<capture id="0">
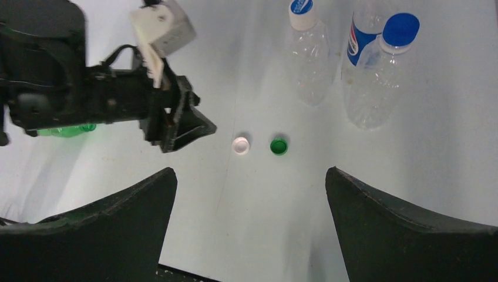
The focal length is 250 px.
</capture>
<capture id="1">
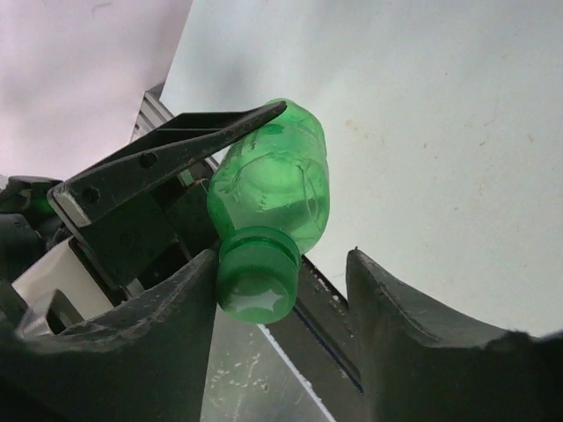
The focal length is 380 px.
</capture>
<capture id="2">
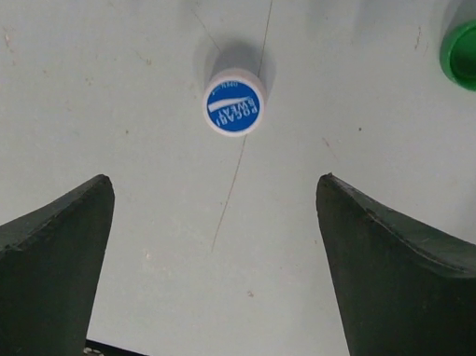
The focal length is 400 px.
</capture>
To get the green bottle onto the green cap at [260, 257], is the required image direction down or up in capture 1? down
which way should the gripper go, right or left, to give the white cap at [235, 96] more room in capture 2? left
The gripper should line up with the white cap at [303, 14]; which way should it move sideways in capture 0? right
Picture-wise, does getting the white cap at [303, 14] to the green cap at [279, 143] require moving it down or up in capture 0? down
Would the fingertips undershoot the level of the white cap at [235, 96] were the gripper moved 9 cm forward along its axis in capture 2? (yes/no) no
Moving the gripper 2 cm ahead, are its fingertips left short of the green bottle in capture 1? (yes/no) yes
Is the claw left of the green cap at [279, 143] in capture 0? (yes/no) yes
